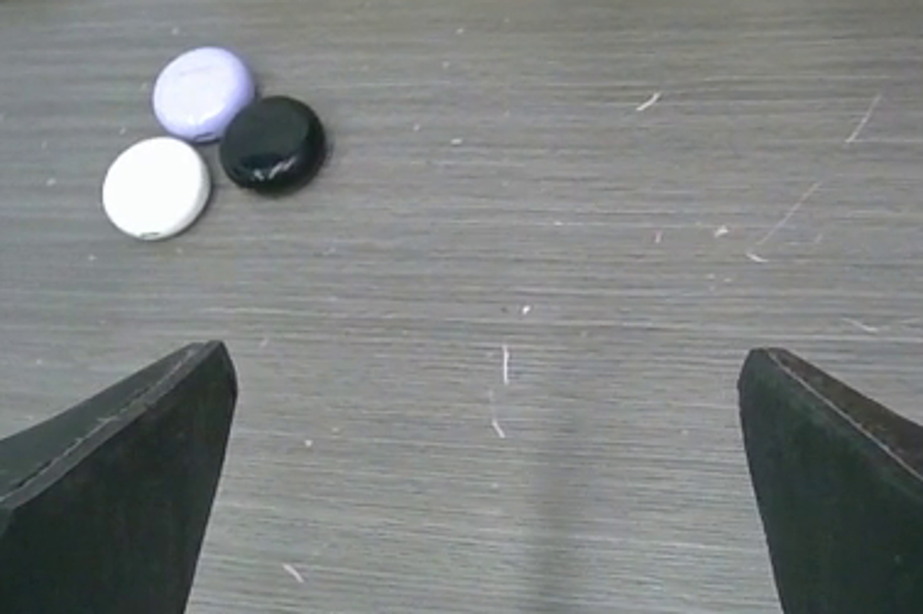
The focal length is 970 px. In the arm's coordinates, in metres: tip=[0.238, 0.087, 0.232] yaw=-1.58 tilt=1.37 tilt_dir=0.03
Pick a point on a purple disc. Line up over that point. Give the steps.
Purple disc: pixel (206, 84)
Going straight down, the gripper lands at: (602, 595)
Error right in the image ≈ -0.172 m
Error up in the image ≈ 0.229 m
Image right, in the arm's axes = (cos(yaw), sin(yaw)) = (cos(-1.58), sin(-1.58)) = (-0.009, -1.000)
Image up, in the arm's axes = (-sin(yaw), cos(yaw)) = (1.000, -0.009)
Move = error right × image right + error up × image up = -0.172 × (-0.009, -1.000) + 0.229 × (1.000, -0.009) = (0.231, 0.170) m
New position = tip + move = (0.238, 0.087) + (0.231, 0.170) = (0.469, 0.257) m
Distance to move = √(0.231² + 0.170²) = 0.287 m
Lined up already (within 0.02 m)? 0.287 ≥ 0.02, so no
